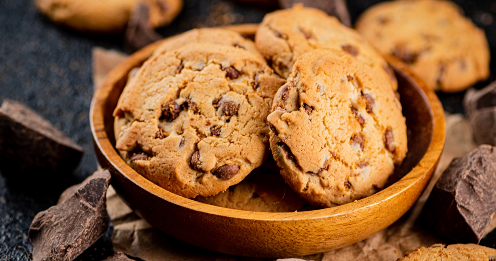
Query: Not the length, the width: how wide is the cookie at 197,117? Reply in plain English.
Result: My estimate is 3.0 inches.
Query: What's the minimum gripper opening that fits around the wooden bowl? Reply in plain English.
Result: Looks like 5.3 inches.
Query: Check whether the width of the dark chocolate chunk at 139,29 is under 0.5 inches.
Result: No
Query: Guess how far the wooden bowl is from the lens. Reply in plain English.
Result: It's 10.6 inches away.
